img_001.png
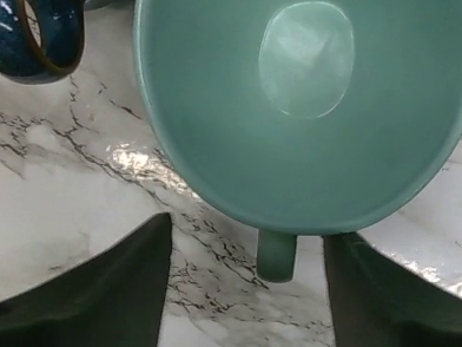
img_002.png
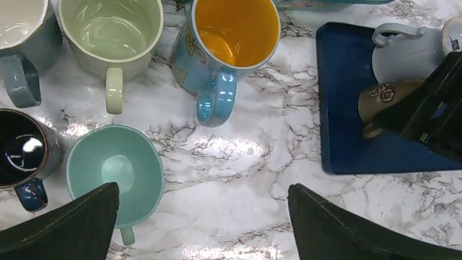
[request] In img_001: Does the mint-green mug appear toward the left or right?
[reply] right
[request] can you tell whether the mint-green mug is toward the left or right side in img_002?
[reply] left
